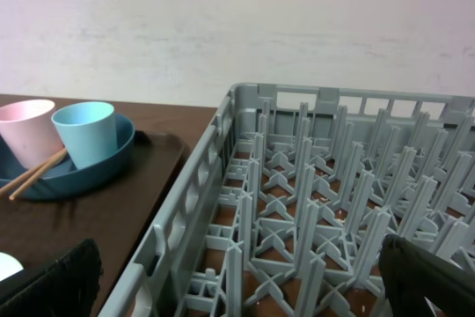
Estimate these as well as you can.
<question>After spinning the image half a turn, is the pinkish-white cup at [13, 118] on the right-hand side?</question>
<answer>Yes</answer>
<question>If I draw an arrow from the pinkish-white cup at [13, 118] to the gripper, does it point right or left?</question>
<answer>Right</answer>
